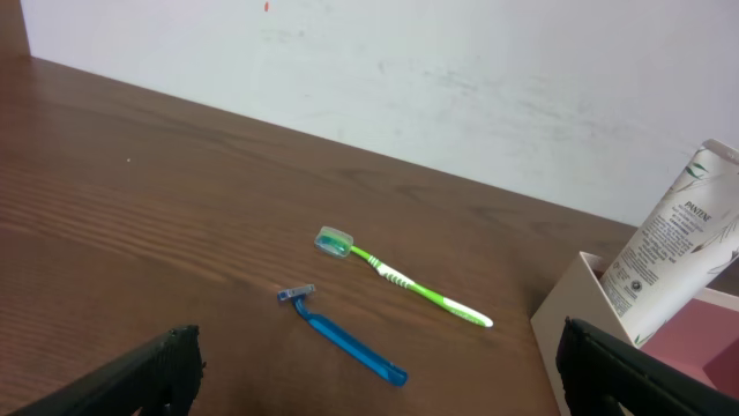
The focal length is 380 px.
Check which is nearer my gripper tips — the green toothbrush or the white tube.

white tube

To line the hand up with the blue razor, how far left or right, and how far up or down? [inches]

right: 0.3; down: 6.1

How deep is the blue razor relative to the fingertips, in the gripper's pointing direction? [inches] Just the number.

5.0

